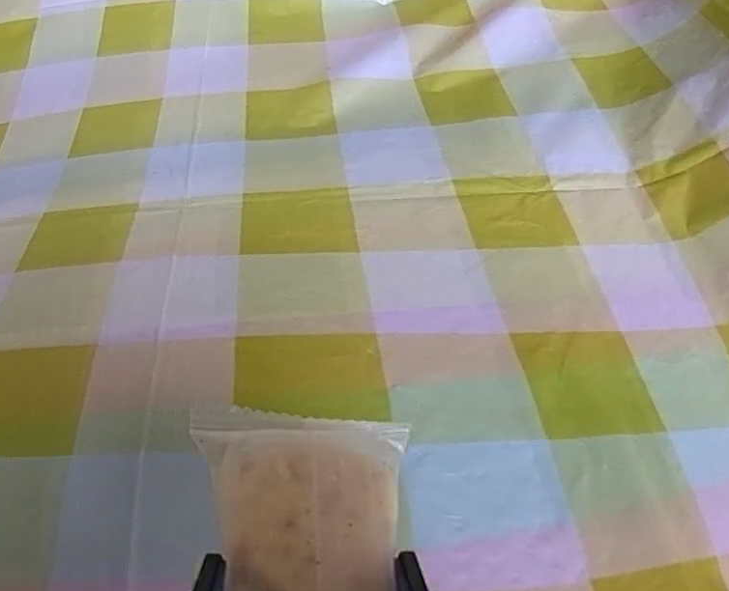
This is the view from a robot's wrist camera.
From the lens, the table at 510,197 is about 31.2 centimetres away.
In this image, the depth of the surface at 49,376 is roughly 20.6 centimetres.
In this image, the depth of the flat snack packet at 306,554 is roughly 10.4 centimetres.
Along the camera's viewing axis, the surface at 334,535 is 10.6 centimetres out.
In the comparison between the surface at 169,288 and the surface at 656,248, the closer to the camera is the surface at 169,288.
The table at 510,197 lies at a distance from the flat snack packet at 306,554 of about 24.8 centimetres.
